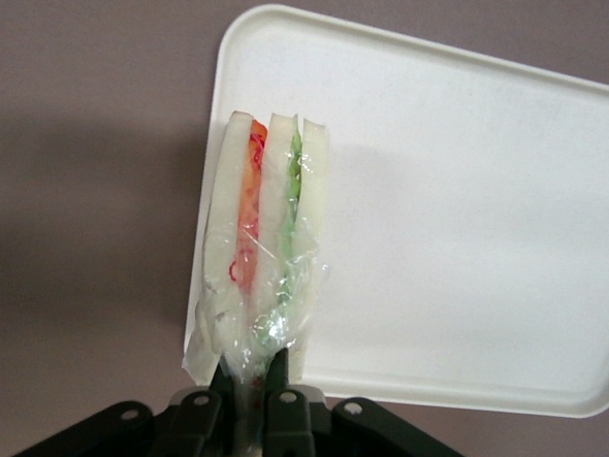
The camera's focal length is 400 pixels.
(1) Guess how far the wrapped sandwich located at column 264, row 258 is from the lens. Use a full sentence.
Solution: The wrapped sandwich located at column 264, row 258 has a depth from the camera of 14.6 cm.
(2) What's the depth of the spot at column 147, row 282 in this frame? Use a full sentence.
Solution: Seen from the camera, the spot at column 147, row 282 lies at a depth of 29.3 cm.
(3) is the camera less than 80 cm away from the spot at column 588, row 441
Answer yes or no.
Solution: yes
(4) The wrapped sandwich located at column 264, row 258 to the spot at column 192, row 111, how far? Use a full sentence.
Solution: The actual distance between the wrapped sandwich located at column 264, row 258 and the spot at column 192, row 111 is close to 15.7 cm.
(5) I need to know: is the spot at column 588, row 316 nearer the camera than the spot at column 192, row 111 is? Answer yes or no.
Solution: no
(6) Could you work out the distance between the spot at column 147, row 282 and the spot at column 588, row 316? Use a full sentence.
Solution: The estimated distance from the spot at column 588, row 316 to the spot at column 147, row 282 is 36.5 cm.
